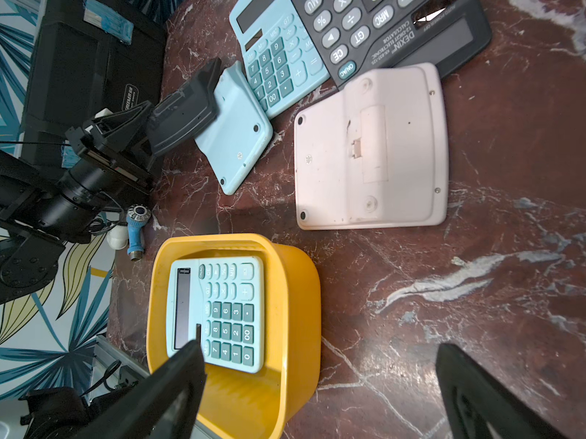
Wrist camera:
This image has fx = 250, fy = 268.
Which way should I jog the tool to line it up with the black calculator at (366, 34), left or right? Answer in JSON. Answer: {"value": "right"}
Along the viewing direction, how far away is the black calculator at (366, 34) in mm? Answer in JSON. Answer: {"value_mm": 209}
